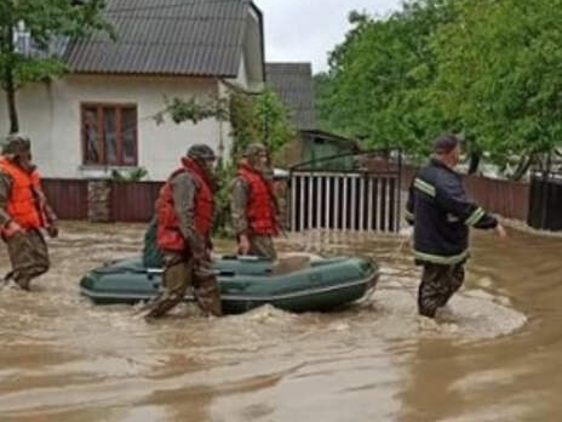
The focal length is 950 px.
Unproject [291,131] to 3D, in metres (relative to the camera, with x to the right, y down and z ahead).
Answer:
(0.22, -1.70, 20.40)

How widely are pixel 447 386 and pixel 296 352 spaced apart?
139 centimetres

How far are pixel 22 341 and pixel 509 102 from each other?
38.1 feet

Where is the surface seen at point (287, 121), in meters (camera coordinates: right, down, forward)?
(0.15, -2.01, 21.51)

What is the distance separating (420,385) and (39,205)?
16.0ft

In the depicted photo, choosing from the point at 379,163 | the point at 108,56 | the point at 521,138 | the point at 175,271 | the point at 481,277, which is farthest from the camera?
the point at 379,163

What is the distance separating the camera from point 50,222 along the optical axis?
383 inches

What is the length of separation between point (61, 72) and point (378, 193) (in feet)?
23.3

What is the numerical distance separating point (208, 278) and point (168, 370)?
182cm

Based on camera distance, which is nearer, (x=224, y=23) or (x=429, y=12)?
(x=224, y=23)

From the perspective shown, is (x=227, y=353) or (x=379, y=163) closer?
(x=227, y=353)

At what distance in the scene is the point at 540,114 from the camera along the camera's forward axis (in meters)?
16.7

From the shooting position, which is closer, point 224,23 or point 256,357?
point 256,357

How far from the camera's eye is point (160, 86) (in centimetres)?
2068

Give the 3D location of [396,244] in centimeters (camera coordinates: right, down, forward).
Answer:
(181, 52, 1490)

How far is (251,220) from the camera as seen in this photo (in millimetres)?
9466

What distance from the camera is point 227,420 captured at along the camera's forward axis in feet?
17.8

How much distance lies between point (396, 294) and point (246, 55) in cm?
1656

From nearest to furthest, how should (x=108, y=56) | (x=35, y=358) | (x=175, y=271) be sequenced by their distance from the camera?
1. (x=35, y=358)
2. (x=175, y=271)
3. (x=108, y=56)

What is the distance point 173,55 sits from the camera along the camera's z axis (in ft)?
68.0

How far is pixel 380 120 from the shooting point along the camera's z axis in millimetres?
30801

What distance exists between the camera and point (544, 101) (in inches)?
640

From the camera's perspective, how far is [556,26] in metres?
16.8
